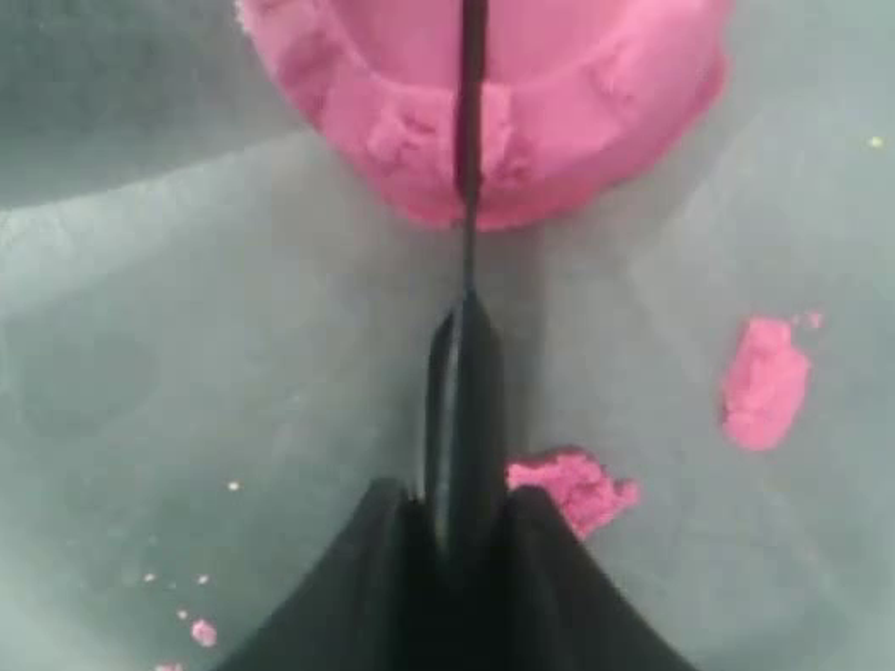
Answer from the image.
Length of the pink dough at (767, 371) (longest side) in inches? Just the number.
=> 0.8
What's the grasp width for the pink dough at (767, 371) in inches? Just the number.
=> 0.5
